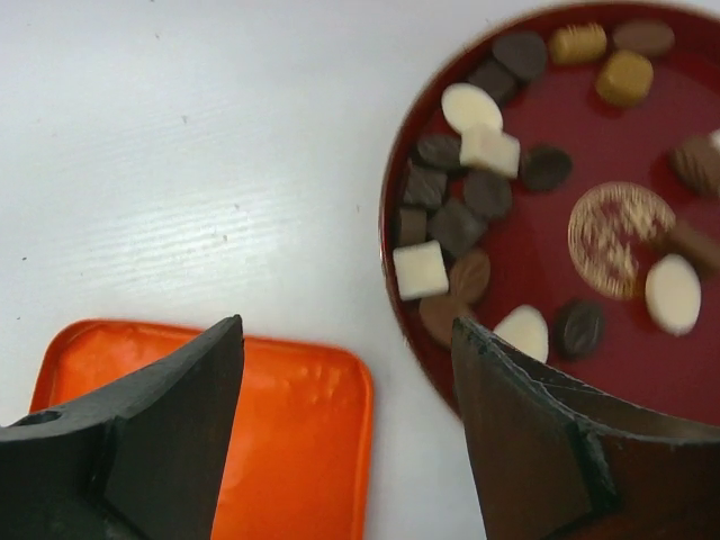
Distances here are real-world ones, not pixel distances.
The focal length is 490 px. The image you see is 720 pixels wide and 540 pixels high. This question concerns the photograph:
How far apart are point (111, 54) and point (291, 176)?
0.489ft

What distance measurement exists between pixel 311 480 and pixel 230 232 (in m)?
0.15

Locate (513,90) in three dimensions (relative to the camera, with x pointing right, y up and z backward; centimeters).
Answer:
(9.5, 11.2, -30.4)

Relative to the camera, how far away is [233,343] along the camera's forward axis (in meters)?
0.13

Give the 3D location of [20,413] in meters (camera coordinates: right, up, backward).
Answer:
(-0.193, -0.082, -0.270)

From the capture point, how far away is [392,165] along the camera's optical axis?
27.7 cm

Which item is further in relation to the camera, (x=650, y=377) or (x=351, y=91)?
(x=351, y=91)

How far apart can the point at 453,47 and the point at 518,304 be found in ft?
0.57

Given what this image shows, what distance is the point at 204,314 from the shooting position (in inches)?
11.19

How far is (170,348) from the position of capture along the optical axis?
0.28 m

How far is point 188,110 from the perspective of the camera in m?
0.31

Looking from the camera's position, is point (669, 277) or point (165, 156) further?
point (165, 156)

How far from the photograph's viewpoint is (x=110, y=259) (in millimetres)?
290

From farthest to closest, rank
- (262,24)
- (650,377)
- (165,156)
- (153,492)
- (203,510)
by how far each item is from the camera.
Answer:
(262,24)
(165,156)
(650,377)
(203,510)
(153,492)

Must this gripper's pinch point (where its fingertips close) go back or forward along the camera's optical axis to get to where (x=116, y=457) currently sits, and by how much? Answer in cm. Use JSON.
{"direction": "back", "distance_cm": 8.1}

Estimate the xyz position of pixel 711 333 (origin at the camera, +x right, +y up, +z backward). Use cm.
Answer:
(20.6, -3.7, -28.6)

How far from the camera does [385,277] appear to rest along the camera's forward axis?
26.5cm

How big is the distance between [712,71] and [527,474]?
1.152 ft

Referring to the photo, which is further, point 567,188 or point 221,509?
point 567,188

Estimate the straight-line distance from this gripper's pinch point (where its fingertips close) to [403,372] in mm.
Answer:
141

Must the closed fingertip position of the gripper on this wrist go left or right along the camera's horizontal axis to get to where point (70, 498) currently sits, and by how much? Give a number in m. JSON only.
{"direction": "left", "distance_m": 0.030}

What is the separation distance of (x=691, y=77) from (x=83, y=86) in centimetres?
39.7

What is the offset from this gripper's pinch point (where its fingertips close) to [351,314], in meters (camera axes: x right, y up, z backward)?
(-0.001, -0.009, -0.137)

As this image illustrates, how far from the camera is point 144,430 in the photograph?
77 mm

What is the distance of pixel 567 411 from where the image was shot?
77mm

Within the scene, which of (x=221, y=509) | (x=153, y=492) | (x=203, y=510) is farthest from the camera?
(x=221, y=509)

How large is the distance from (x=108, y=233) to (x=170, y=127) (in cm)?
7.7
